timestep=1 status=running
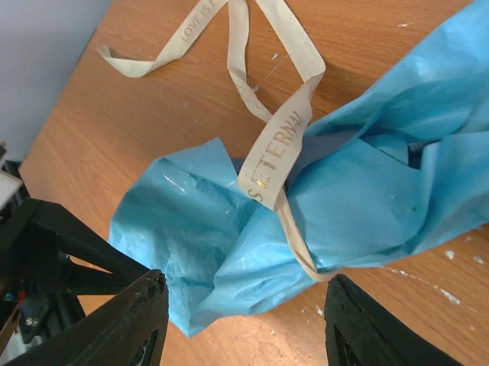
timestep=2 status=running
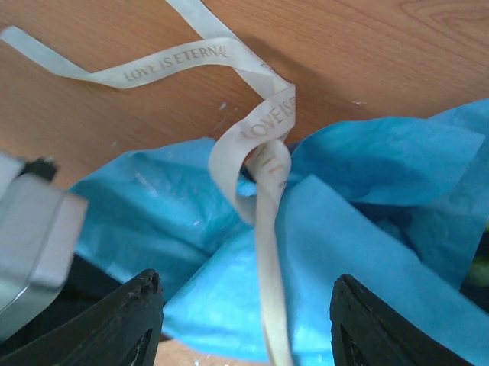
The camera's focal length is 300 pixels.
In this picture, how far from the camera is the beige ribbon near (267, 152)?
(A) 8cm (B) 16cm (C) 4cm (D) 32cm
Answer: B
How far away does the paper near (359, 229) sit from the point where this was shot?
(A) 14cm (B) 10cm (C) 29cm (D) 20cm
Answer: A
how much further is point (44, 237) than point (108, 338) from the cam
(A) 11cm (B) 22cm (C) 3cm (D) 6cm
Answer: C
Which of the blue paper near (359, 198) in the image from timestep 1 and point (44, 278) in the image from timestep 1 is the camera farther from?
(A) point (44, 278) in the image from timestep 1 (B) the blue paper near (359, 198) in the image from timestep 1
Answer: A
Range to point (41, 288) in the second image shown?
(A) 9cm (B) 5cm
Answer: A
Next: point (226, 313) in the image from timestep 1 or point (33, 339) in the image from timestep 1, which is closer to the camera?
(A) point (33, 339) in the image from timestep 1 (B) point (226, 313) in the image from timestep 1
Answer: B
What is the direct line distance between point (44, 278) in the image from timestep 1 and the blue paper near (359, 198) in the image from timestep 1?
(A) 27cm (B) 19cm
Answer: B
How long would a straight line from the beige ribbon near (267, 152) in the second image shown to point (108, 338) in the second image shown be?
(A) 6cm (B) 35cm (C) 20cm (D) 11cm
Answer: D
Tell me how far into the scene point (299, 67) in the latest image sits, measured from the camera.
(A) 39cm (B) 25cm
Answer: B
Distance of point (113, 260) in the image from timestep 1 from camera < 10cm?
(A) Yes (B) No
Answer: B
